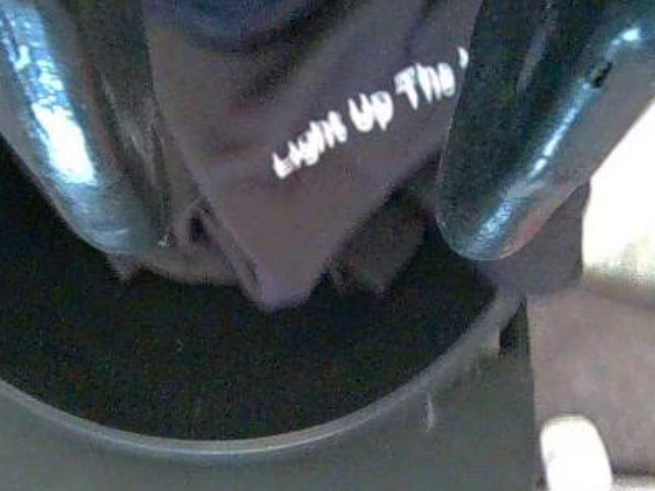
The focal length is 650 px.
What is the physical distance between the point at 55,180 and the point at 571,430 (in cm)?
64.4

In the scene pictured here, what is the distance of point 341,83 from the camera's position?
0.252 metres

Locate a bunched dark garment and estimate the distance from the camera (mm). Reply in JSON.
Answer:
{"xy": [306, 93], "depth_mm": 254}

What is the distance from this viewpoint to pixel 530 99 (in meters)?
0.072

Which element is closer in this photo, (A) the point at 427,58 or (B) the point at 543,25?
(B) the point at 543,25

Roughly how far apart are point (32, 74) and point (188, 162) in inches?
8.21

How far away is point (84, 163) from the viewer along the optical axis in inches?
2.72

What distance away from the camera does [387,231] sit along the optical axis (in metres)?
0.327

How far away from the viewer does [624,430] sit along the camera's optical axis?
2.128ft

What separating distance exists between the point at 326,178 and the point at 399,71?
0.051 metres

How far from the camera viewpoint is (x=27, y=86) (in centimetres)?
6.1

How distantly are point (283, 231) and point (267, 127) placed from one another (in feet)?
0.146

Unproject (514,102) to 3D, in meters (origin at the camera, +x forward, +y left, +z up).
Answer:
(0.076, -0.021, 0.016)

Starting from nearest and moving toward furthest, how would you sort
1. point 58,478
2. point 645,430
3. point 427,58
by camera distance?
point 427,58 < point 58,478 < point 645,430

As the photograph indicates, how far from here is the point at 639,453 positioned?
64.8cm

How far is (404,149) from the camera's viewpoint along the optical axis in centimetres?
26.8

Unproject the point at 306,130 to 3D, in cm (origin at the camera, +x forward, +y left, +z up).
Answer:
(26.1, 0.9, 4.5)

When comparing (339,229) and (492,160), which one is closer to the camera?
(492,160)
